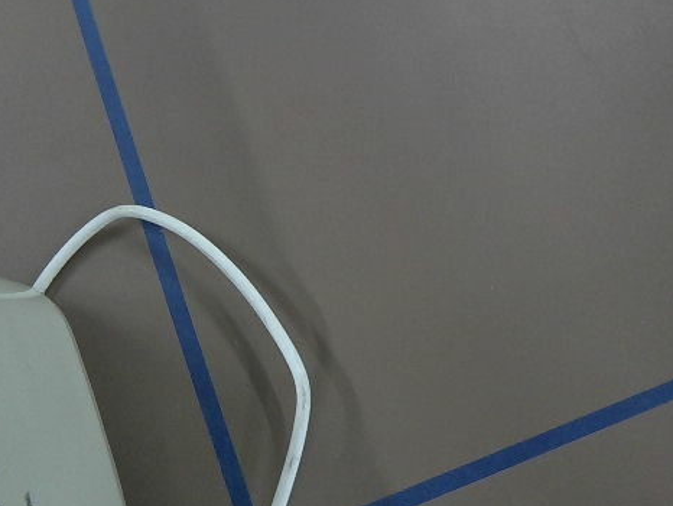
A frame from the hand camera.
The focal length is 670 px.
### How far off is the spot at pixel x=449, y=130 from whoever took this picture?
15.6 inches

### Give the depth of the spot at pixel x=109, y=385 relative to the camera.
14.6 inches

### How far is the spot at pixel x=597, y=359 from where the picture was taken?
14.8 inches

